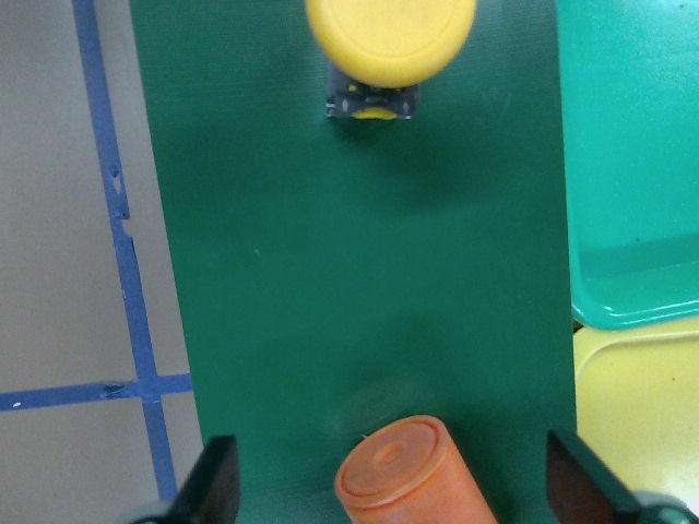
In this photo, of the surface at column 519, row 40 and the surface at column 605, row 54, the more distant one is the surface at column 605, row 54.
The surface at column 81, row 55 is at a depth of 240 millimetres.
The surface at column 478, row 343 appears at a camera distance of 198 millimetres.
Going straight from the surface at column 680, row 134 to the surface at column 81, row 55 covers 299 millimetres.
